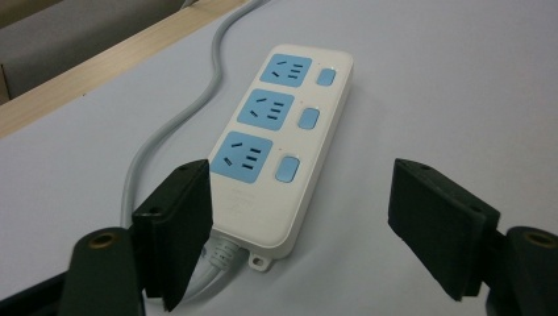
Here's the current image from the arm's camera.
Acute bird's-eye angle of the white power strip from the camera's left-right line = 68°
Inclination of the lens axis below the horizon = 57°
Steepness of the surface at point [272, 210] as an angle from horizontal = 4°
